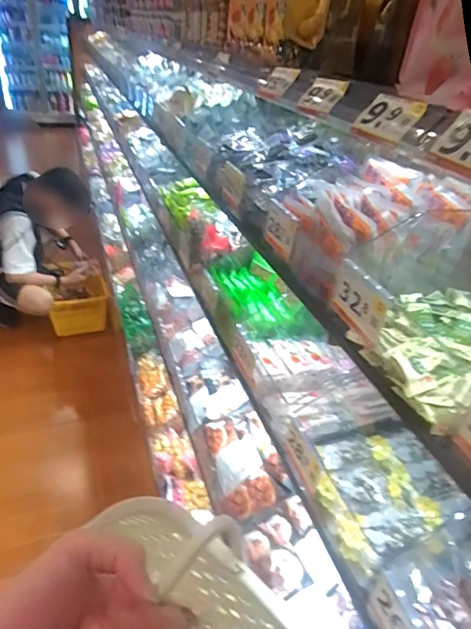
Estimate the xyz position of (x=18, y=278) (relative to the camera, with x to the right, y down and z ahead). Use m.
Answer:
(-1.165, -0.194, 2.368)

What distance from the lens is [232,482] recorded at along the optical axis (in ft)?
2.636

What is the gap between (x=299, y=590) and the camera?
630 mm

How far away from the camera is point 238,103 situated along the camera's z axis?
1.464 meters

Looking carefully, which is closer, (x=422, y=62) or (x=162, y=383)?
(x=422, y=62)

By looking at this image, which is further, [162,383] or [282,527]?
[162,383]

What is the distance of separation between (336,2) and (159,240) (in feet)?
3.662

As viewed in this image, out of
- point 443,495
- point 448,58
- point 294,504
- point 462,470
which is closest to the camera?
point 462,470

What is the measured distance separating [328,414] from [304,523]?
175 millimetres

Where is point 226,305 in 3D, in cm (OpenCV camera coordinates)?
(-1.8, -1.8, 87.2)

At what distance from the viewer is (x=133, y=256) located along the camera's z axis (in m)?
1.658

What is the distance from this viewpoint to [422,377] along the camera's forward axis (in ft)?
1.464

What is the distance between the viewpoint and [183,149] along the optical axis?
59.14 inches

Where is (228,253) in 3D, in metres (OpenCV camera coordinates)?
(-0.018, -0.145, 1.050)

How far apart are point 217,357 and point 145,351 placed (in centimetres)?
53.3

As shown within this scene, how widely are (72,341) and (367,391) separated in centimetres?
201.5

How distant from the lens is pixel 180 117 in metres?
1.407

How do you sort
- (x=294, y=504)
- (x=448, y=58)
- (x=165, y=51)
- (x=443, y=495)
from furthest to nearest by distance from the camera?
(x=165, y=51) → (x=294, y=504) → (x=443, y=495) → (x=448, y=58)

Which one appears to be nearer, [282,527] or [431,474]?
[431,474]

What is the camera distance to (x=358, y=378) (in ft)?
2.628

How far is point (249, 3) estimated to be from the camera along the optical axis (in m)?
1.031

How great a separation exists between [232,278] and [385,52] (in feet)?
1.702

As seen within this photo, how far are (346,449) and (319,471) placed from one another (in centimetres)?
9.5
